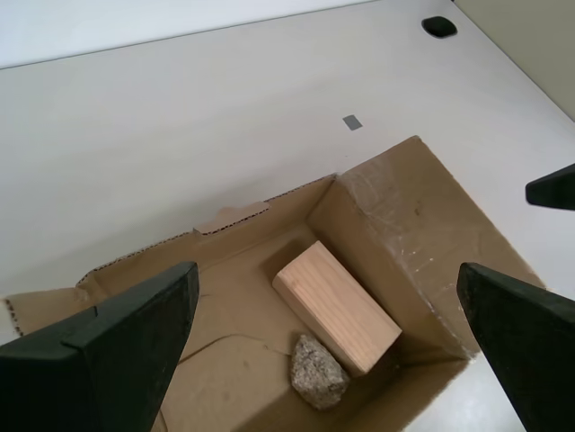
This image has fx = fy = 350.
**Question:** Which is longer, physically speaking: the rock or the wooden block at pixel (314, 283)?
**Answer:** The wooden block

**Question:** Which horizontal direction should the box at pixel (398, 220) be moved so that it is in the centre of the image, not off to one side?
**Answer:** Left

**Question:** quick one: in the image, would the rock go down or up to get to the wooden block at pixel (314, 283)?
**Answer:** Up

